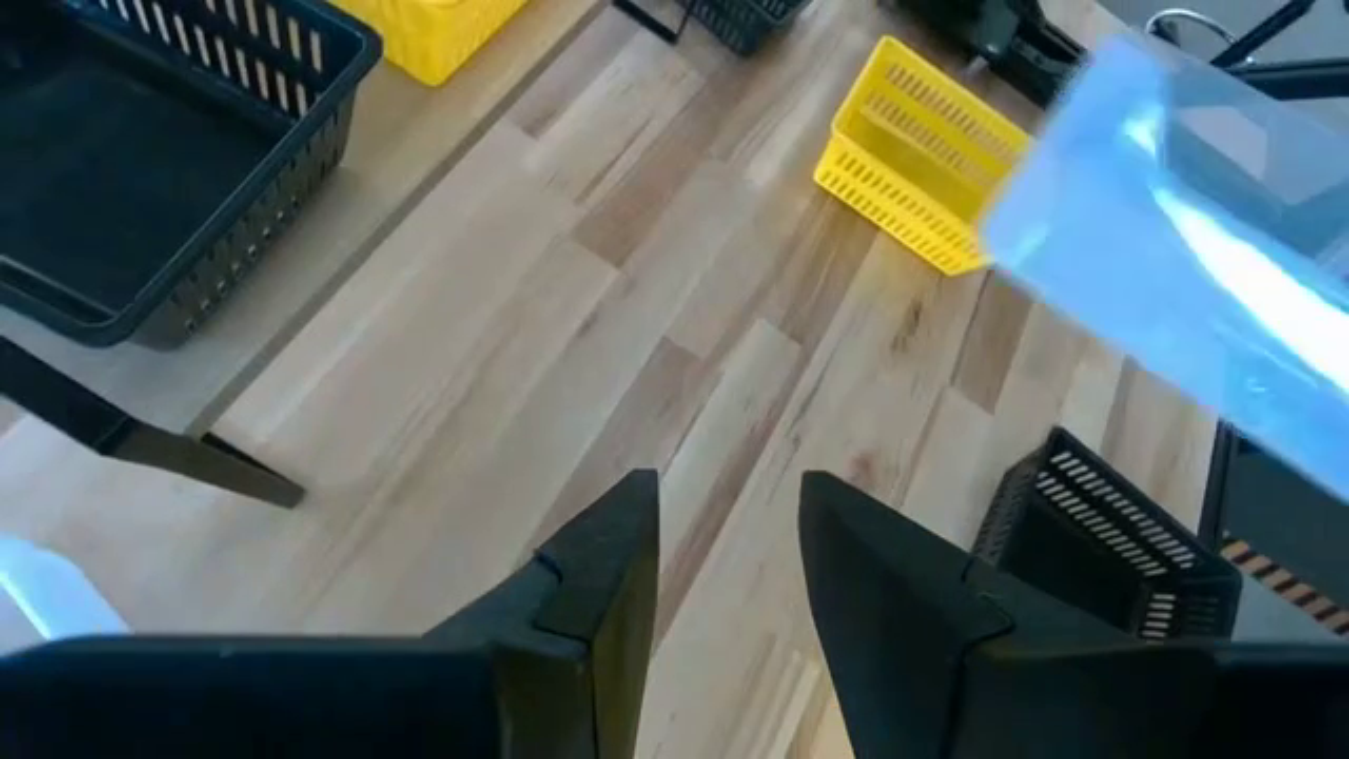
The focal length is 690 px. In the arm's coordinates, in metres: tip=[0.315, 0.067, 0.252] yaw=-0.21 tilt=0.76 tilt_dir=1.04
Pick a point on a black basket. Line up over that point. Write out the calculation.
Black basket: pixel (1080, 536)
Going straight down, the gripper lands at: (550, 603)
Offset right in the picture ≈ 0.355 m
Offset up in the picture ≈ 0.048 m
Picture right, in the arm's axes = (cos(yaw), sin(yaw)) = (cos(-0.21), sin(-0.21)) = (0.978, -0.208)
Picture up, in the arm's axes = (-sin(yaw), cos(yaw)) = (0.208, 0.978)
Move = offset right · picture right + offset up · picture up = 0.355 · (0.978, -0.208) + 0.048 · (0.208, 0.978) = (0.357, -0.027) m
Target = tip + move = (0.315, 0.067) + (0.357, -0.027) = (0.672, 0.040) m
Distance to move = √(0.357² + (-0.027)²) = 0.358 m
Lined up before the move (within 0.02 m)? 0.358 ≥ 0.02, so no
